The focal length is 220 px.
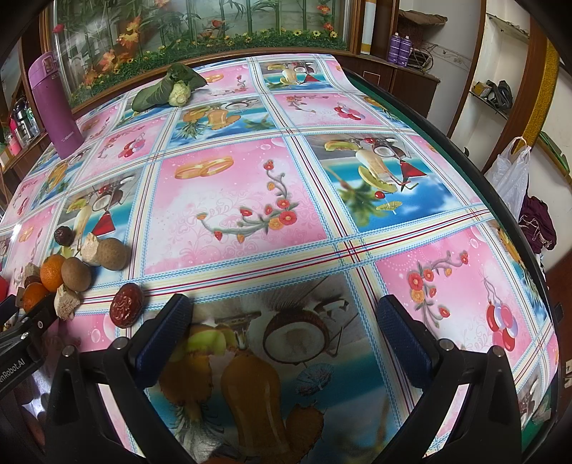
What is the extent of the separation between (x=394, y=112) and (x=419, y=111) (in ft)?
4.284

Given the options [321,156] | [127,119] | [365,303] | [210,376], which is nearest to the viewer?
[210,376]

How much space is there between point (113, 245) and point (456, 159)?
0.367 metres

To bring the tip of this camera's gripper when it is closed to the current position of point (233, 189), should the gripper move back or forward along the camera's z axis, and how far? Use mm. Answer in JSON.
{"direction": "forward", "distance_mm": 35}

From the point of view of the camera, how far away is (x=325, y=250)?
0.440 ft

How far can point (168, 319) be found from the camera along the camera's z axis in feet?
0.272

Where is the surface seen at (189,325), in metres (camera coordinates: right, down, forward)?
(-0.051, 0.049, 0.105)

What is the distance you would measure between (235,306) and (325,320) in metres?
0.049

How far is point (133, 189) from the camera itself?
167 millimetres

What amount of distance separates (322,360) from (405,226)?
0.112 metres

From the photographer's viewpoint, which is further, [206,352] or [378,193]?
[378,193]

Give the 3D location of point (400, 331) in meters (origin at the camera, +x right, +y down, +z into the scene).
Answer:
(0.051, 0.042, 0.079)

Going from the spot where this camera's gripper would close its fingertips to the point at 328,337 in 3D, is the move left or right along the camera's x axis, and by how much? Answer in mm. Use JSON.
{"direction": "right", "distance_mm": 22}

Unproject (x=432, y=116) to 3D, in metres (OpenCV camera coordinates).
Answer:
(1.046, -0.841, 1.117)

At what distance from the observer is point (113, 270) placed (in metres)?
0.115

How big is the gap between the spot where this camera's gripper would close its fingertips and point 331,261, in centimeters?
3.5

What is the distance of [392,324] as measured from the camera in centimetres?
8.8

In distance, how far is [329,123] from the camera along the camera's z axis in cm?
23.7

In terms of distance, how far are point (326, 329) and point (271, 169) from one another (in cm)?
13.3

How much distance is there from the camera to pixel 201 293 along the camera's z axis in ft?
0.382

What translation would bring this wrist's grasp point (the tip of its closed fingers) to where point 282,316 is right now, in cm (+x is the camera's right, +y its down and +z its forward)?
(-0.2, 0.6, -1.9)

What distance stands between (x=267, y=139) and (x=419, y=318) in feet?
0.665

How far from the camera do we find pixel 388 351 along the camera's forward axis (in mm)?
97

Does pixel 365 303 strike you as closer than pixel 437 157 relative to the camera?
Yes

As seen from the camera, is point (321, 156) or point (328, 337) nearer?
point (328, 337)

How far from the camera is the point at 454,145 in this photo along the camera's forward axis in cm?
21.5

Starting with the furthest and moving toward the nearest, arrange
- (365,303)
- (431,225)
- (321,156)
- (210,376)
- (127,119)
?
(127,119) > (321,156) > (431,225) > (365,303) > (210,376)
